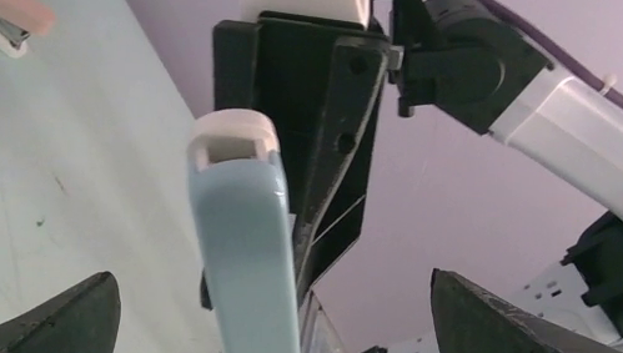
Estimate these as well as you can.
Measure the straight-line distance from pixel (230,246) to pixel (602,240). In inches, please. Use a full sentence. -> The Euclidean distance from pixel (230,246) to pixel (602,240) measures 14.6 in.
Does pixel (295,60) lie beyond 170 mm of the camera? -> yes
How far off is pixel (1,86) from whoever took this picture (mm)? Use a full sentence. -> Looking through the camera, pixel (1,86) is about 408 mm away.
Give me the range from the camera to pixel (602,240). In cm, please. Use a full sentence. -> From the viewpoint of this photo, pixel (602,240) is 43.1 cm away.
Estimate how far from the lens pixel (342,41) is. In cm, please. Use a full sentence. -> The range from the camera to pixel (342,41) is 22.6 cm.
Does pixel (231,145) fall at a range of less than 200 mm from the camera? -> yes
